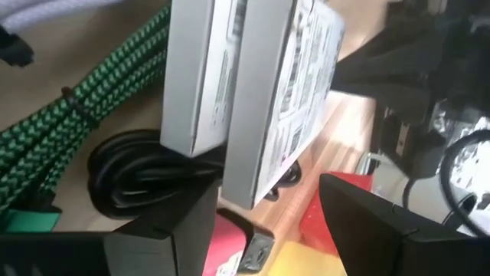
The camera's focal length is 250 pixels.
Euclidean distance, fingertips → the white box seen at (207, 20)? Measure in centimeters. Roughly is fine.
7 centimeters
